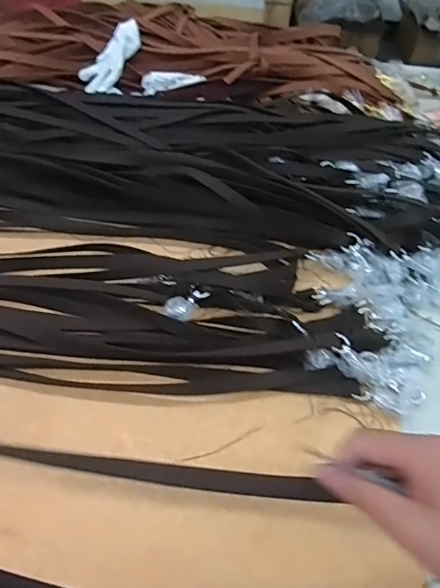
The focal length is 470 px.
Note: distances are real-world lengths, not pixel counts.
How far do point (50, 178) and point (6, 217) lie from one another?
0.075 meters

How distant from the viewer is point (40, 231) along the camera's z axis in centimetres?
58.3

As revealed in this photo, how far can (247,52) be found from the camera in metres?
0.797

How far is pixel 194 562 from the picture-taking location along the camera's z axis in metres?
0.341

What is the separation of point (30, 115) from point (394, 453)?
2.242ft

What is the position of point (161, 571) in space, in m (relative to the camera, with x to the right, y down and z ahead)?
(-0.042, 0.200, 0.335)

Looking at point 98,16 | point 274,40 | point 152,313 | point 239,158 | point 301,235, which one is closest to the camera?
point 152,313

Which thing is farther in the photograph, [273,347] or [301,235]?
[301,235]

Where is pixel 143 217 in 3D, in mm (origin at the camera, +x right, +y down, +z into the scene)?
(-98, -98, 598)

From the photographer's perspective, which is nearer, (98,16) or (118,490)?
(118,490)

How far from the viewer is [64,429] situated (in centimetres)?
40.5

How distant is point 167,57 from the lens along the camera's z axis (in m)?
0.841

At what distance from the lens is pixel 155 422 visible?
0.420m

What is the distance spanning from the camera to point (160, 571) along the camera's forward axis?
335 millimetres

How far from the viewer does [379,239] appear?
54.7 centimetres

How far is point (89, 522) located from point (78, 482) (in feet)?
0.106

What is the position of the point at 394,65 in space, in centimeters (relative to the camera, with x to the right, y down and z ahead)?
(33.2, -43.5, 89.0)

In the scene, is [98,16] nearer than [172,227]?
No

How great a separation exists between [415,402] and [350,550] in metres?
0.152

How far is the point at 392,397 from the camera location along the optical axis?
17.07 inches

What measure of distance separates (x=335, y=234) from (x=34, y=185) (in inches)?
15.05

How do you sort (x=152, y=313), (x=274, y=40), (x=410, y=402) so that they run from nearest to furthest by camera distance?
(x=410, y=402) → (x=152, y=313) → (x=274, y=40)

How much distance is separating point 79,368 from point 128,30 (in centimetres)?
66.4
